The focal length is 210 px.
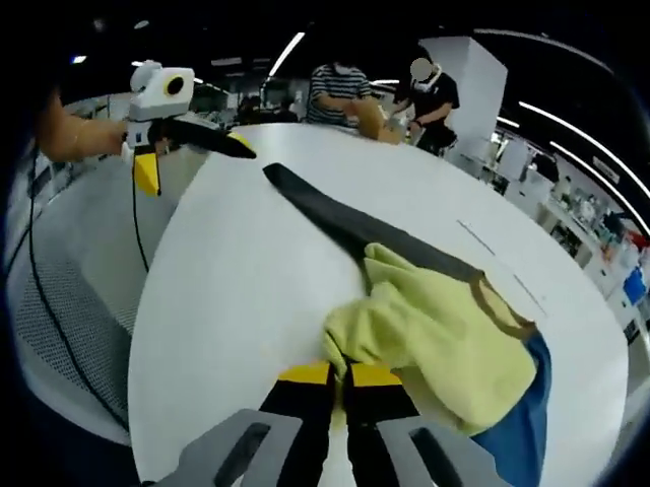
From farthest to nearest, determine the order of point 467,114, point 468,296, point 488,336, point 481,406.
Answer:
1. point 467,114
2. point 468,296
3. point 488,336
4. point 481,406

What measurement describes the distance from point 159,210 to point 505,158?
104.34 inches

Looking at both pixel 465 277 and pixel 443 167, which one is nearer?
pixel 465 277

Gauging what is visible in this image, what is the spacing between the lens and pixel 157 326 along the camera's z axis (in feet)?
0.516

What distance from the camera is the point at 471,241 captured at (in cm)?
36.5

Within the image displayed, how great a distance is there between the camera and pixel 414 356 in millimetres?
147

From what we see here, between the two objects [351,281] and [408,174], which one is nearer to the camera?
[351,281]

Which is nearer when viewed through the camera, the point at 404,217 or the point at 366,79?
the point at 404,217

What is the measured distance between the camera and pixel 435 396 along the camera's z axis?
13.8 cm

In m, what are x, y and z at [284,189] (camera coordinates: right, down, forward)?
(-0.098, -0.139, 0.393)

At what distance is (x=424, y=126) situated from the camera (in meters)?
1.175

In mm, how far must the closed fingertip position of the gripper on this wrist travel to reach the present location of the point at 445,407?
104

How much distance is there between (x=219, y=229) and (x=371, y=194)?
311 mm

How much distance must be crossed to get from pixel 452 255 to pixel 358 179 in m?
0.308

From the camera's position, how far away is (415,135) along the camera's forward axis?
1.216 m

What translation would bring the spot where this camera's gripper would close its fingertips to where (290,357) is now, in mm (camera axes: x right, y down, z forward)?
(-49, 27, 40)

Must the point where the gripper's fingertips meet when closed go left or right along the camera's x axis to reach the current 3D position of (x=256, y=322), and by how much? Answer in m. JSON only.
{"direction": "left", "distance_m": 0.086}

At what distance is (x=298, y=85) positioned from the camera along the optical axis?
12.373 feet

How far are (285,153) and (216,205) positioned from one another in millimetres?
391

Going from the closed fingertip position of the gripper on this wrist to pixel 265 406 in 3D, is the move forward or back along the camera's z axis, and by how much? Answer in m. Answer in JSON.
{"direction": "back", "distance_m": 0.064}

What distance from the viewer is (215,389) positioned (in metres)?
0.131

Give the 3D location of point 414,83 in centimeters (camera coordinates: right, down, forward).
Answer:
(58.1, -129.8, 109.6)

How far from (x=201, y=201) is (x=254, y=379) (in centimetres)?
34.9

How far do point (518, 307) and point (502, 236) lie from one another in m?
0.253

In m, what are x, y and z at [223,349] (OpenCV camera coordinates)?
(-0.098, 0.078, 0.161)

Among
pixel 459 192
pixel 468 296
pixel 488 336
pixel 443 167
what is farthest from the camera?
pixel 443 167

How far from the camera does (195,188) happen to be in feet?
1.286
